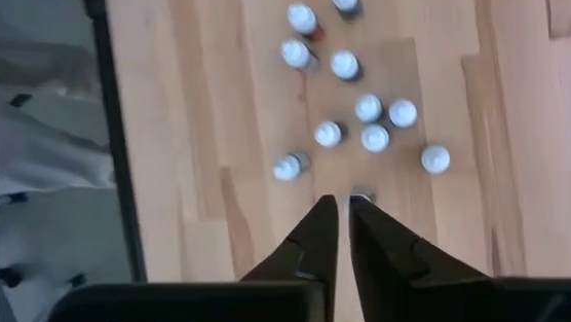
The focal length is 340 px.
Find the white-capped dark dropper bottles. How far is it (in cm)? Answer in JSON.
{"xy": [343, 65], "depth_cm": 22.2}
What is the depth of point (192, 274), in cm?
31.4
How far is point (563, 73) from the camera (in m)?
0.225
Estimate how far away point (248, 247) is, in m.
0.297
